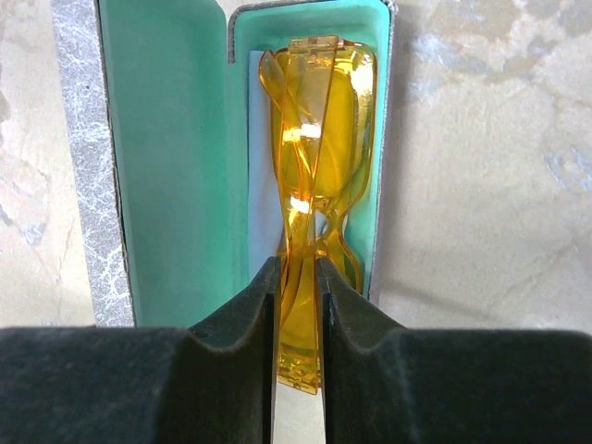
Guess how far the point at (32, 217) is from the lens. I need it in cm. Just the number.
24
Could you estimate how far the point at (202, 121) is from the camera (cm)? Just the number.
13
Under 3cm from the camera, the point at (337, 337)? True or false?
False.
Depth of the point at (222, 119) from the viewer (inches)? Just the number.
6
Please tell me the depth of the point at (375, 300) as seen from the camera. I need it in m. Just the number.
0.17
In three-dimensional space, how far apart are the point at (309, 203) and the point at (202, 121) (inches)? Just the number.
2
